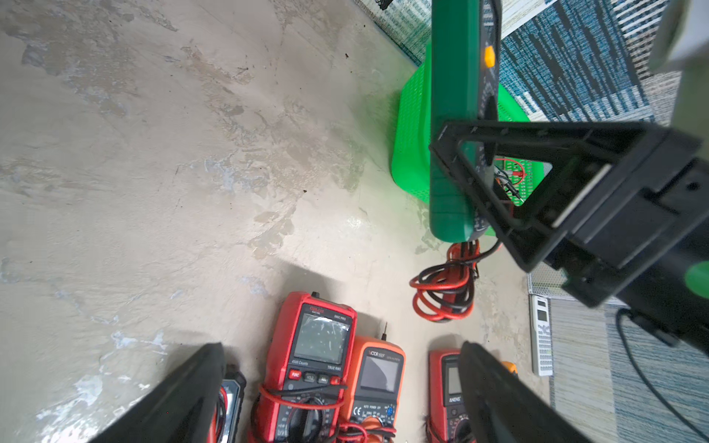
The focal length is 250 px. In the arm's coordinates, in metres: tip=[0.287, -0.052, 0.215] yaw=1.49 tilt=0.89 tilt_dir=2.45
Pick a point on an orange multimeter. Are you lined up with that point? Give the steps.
Orange multimeter: at (375, 374)
Spot straight below the gripper: (230, 306)
Gap right in the image ≈ 0.152 m
Gap up in the image ≈ -0.077 m
Image right, in the arm's axes = (cos(yaw), sin(yaw)) = (cos(1.49), sin(1.49)) = (0.081, 0.997)
Image up, in the arm's axes = (-sin(yaw), cos(yaw)) = (-0.997, 0.081)
Move = gap right · image right + gap up · image up = 0.152 · (0.081, 0.997) + (-0.077) · (-0.997, 0.081) = (0.089, 0.145) m
Target = tip + move = (0.287, -0.052) + (0.089, 0.145) = (0.376, 0.093) m
Length of the move = √(0.089² + 0.145²) = 0.170 m
Lined up (within 0.02 m)? 0.170 ≥ 0.02, so no
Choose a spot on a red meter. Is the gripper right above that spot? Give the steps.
Red meter: at (296, 409)
Spot straight below the gripper: (230, 306)
Gap right in the image ≈ 0.052 m
Gap up in the image ≈ -0.083 m
Image right, in the arm's axes = (cos(yaw), sin(yaw)) = (cos(1.49), sin(1.49)) = (0.081, 0.997)
Image up, in the arm's axes = (-sin(yaw), cos(yaw)) = (-0.997, 0.081)
Move = gap right · image right + gap up · image up = 0.052 · (0.081, 0.997) + (-0.083) · (-0.997, 0.081) = (0.087, 0.045) m
Target = tip + move = (0.287, -0.052) + (0.087, 0.045) = (0.374, -0.007) m
Length of the move = √(0.087² + 0.045²) = 0.098 m
Lined up (within 0.02 m)? 0.098 ≥ 0.02, so no
